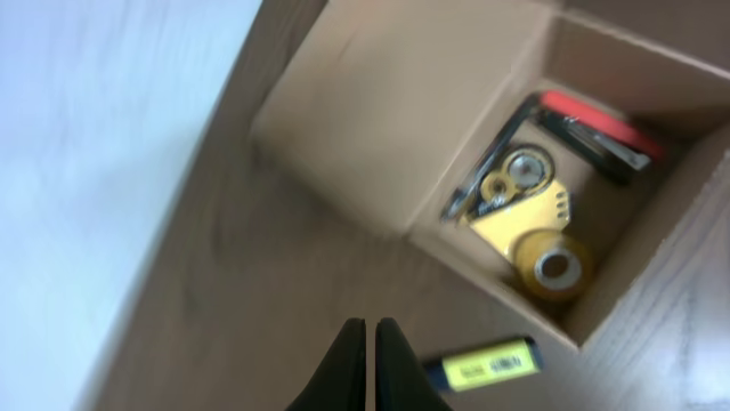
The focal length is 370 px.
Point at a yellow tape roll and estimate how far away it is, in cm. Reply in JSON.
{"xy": [553, 262], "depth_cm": 31.5}
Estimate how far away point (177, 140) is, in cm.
46.7
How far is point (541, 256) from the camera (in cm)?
31.7
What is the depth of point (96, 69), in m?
0.356
